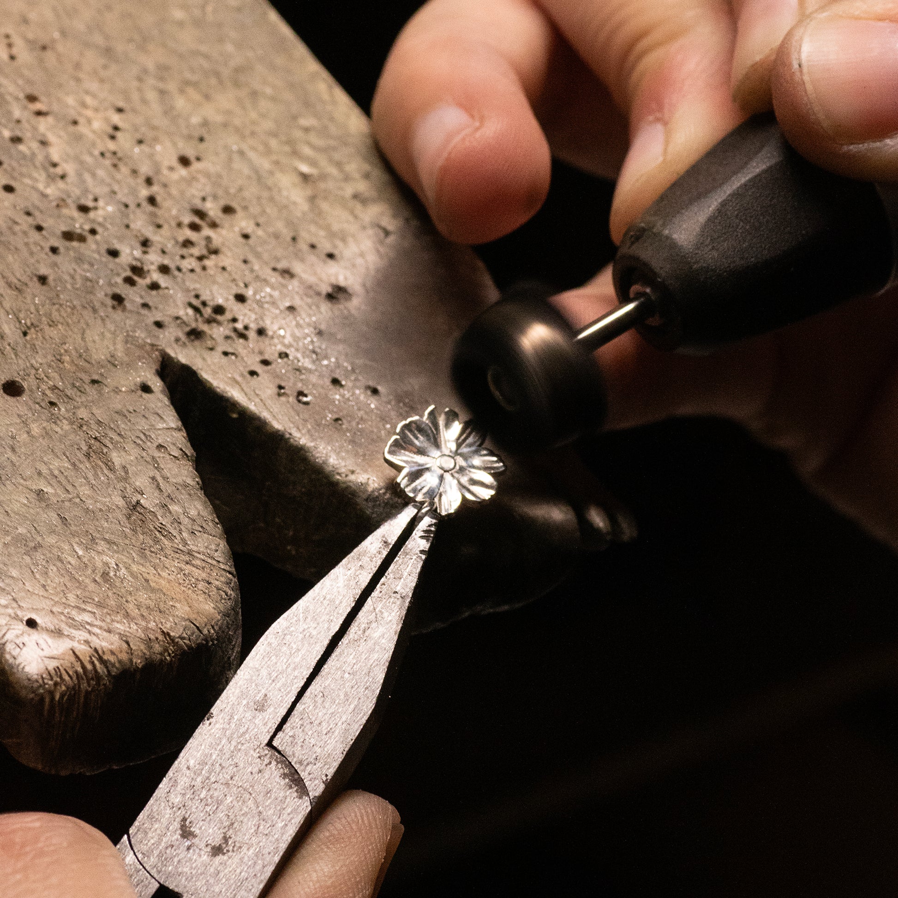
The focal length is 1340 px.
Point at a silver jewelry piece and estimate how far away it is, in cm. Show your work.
Location: (443, 461)
Endpoints: (392, 436), (495, 487)
Apparent size = sqrt((495 - 392)^2 + (487 - 436)^2) = 115 px
True size ≈ 1.2 cm
Depth = focal length * true size / apparent size = 1340 * 1.2 / 115 = 14.0 cm
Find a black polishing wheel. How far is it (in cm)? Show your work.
Location: (527, 374)
Endpoints: (486, 309), (570, 440)
Apparent size = sqrt((570 - 486)^2 + (440 - 309)^2) = 156 px
True size ≈ 1.6 cm
Depth = focal length * true size / apparent size = 1340 * 1.6 / 156 = 13.7 cm
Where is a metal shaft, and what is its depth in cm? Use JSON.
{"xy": [617, 320], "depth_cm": 13.6}
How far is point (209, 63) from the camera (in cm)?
17.4
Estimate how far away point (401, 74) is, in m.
0.165
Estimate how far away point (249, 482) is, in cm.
14.6
